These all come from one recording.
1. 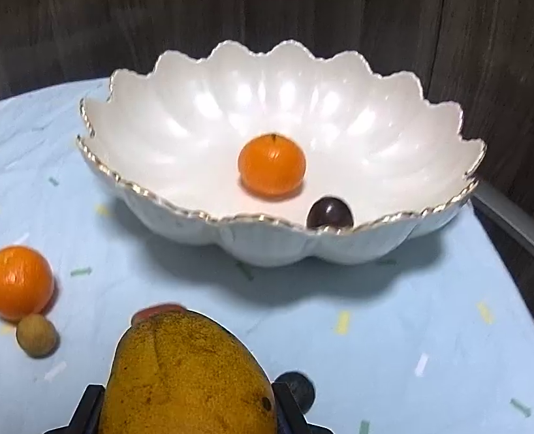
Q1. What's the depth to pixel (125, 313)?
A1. 8.1 in

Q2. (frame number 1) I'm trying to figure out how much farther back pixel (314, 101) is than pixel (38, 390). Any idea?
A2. 8.4 in

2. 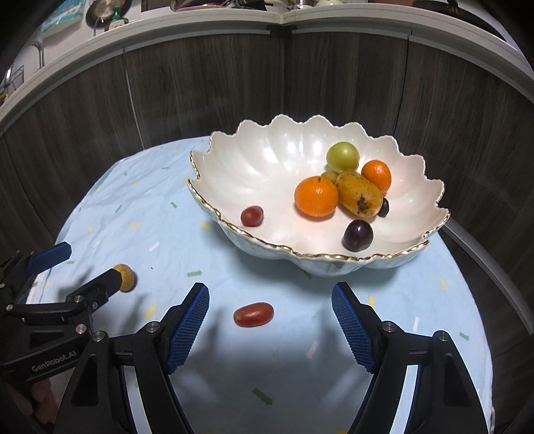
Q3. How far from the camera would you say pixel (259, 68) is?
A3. 18.1 in

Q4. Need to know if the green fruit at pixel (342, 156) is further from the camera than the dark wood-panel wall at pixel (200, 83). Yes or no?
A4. no

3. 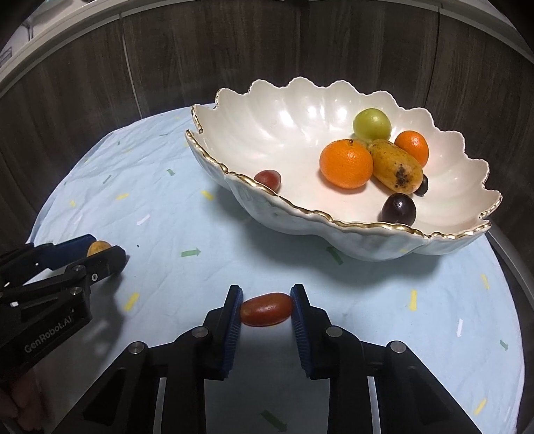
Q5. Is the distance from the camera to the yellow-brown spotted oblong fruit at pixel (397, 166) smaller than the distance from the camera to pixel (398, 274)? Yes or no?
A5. no

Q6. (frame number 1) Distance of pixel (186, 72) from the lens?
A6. 14.2 in

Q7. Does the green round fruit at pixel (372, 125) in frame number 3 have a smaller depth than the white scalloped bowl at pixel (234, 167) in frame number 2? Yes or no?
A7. yes

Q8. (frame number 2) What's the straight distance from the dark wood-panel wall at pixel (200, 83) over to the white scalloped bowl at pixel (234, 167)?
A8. 13.9 in

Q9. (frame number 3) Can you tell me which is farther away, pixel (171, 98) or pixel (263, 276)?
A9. pixel (171, 98)

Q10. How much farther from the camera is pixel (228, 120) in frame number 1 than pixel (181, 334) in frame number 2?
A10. 11.6 in

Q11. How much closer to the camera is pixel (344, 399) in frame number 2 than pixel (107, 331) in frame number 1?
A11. 3.8 in

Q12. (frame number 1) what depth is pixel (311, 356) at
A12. 7.7 in

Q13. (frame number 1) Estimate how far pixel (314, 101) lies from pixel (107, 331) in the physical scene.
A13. 11.1 in

